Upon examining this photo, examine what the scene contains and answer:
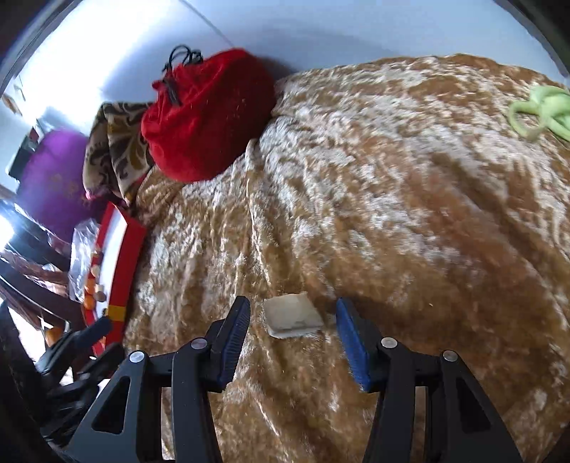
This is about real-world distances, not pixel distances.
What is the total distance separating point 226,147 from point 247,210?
0.07 meters

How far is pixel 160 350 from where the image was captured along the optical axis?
180 mm

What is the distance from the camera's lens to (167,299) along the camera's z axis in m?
0.19

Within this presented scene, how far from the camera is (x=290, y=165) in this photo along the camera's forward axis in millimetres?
155

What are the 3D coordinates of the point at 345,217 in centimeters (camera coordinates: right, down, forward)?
(3.2, -1.6, 12.4)

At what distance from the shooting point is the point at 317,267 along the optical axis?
0.412 ft

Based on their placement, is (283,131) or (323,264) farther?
(283,131)

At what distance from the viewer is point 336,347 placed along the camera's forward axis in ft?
0.36

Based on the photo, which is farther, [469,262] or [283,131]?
[283,131]

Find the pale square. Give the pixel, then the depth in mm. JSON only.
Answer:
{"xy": [294, 315], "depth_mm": 110}

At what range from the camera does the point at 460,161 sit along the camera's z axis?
92 mm

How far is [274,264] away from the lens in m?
0.14

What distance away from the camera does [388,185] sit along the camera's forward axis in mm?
115

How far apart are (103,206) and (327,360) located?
1.879ft

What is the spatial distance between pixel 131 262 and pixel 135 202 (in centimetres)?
11.5

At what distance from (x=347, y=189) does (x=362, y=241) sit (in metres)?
0.03

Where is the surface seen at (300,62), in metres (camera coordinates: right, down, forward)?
(0.012, -0.211, 0.190)

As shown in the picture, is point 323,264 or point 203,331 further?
point 203,331
